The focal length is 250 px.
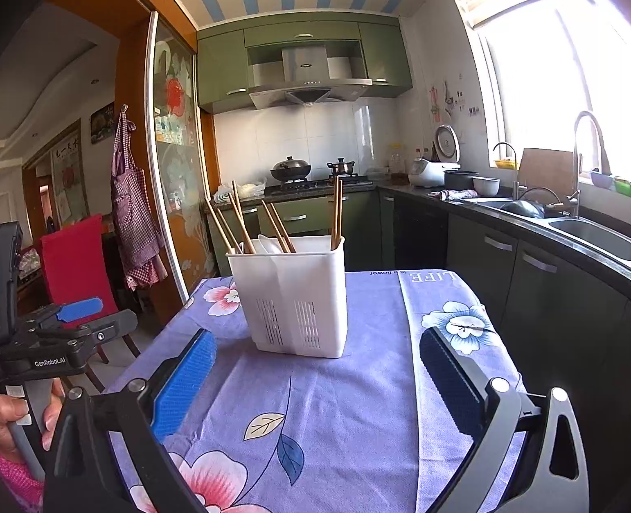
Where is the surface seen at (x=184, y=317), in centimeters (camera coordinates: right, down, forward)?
(-27.4, 12.5, 46.7)

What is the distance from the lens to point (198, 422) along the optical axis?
228 mm

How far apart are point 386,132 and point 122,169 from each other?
2.180 meters

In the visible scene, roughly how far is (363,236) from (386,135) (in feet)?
3.603

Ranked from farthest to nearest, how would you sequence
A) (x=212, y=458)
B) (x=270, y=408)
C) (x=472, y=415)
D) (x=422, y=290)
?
(x=422, y=290)
(x=270, y=408)
(x=212, y=458)
(x=472, y=415)

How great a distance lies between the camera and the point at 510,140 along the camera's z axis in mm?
1051

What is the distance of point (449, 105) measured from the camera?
137.8 cm

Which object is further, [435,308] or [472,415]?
[435,308]

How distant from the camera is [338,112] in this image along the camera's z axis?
2051 mm

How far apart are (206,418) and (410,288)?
423mm

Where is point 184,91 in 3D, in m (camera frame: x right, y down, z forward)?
(-0.935, -1.190, 1.348)

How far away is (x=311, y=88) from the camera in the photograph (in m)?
1.594

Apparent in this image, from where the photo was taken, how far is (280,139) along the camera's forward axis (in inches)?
82.00

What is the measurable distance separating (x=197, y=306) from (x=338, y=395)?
379 mm

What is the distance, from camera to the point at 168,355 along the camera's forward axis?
347 millimetres

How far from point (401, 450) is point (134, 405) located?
23.5cm

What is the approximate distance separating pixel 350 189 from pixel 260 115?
44.16 inches

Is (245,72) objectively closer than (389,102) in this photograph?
Yes

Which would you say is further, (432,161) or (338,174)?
(338,174)

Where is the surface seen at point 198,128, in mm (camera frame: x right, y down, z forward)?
(-914, -1009, 1648)

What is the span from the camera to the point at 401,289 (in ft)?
1.568

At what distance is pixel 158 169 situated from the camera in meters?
1.097

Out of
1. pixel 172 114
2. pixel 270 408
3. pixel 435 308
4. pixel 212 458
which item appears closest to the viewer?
pixel 212 458
